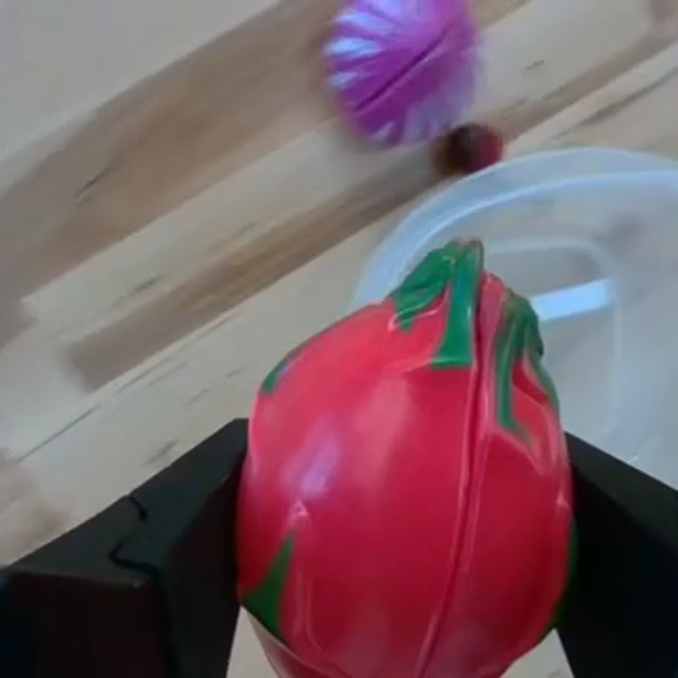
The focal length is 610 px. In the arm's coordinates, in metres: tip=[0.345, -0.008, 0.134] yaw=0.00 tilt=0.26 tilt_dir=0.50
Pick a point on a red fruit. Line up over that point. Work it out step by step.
Red fruit: at (405, 501)
Where the gripper would land: (398, 450)
Gap right in the picture ≈ -0.010 m
Gap up in the picture ≈ 0.008 m (measured in the arm's xy plane; from this camera angle, the point appears below the landing spot)
Picture right, in the arm's axes = (cos(yaw), sin(yaw)) = (cos(0.00), sin(0.00)) = (1.000, 0.000)
Picture up, in the arm's axes = (-sin(yaw), cos(yaw)) = (0.000, 1.000)
Move = gap right * picture right + gap up * picture up = -0.010 * (1.000, 0.000) + 0.008 * (0.000, 1.000) = (-0.010, 0.008) m
Target = tip + move = (0.345, -0.008) + (-0.010, 0.008) = (0.335, 0.000) m
Distance to move = sqrt((-0.010)^2 + 0.008^2) = 0.013 m
Already lined up (within 0.02 m)? 0.013 < 0.02, so yes
